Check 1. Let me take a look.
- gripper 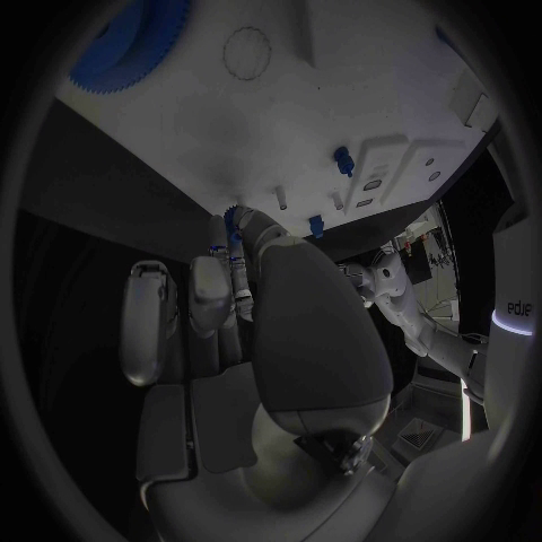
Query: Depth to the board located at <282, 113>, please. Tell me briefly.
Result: Approximately 0.075 m.
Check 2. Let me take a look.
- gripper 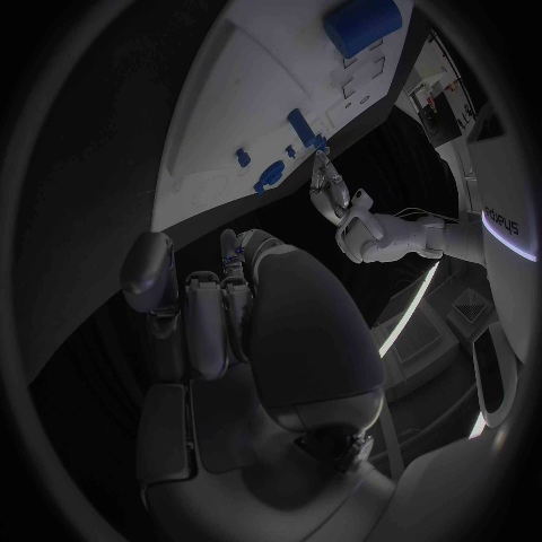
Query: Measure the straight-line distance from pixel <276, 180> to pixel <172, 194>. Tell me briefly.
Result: About 0.225 m apart.
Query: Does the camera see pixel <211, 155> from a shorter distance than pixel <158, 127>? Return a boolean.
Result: False
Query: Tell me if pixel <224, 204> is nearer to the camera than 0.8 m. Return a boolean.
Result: True
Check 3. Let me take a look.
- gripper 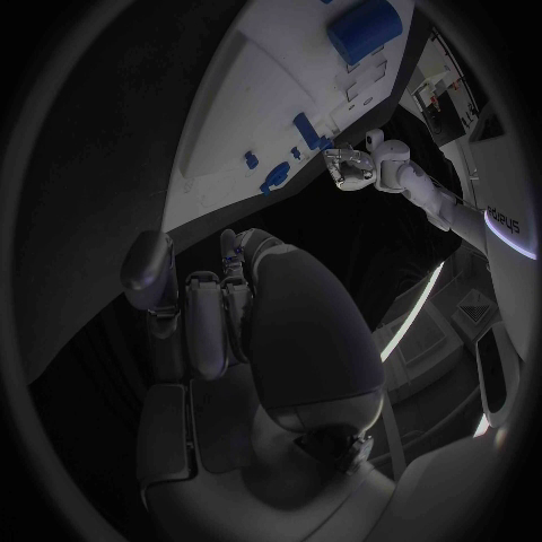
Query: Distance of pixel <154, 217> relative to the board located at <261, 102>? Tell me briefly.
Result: Close to 0.168 m.
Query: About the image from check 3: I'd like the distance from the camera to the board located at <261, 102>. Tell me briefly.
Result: Maybe 0.098 m.
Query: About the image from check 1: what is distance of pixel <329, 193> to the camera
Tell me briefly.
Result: It's roughly 0.163 m from the lens.
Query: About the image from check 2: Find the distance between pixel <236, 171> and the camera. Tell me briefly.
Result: 0.214 m.
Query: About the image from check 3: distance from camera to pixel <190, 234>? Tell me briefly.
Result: 0.297 m.
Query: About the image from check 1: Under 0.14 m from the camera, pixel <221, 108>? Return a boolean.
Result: True
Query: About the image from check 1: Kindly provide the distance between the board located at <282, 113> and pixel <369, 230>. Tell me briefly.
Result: Roughly 0.351 m in a straight line.
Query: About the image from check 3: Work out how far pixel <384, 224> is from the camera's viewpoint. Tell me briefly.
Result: Looks like 0.819 m.
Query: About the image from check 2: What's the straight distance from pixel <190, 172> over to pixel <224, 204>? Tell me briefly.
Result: They're about 0.198 m apart.
